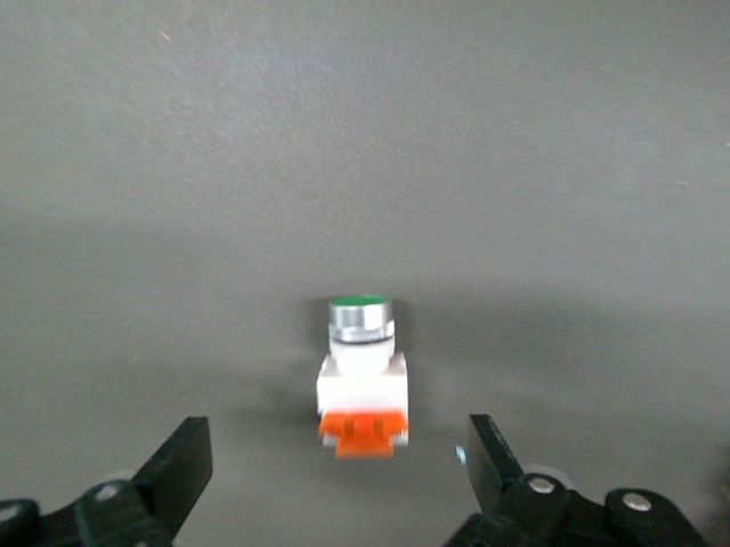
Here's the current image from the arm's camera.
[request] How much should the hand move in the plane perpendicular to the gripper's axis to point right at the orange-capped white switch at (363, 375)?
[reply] 0.8 centimeters to the right and 1.9 centimeters up.
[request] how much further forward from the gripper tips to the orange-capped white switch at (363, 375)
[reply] 2.4 centimeters.
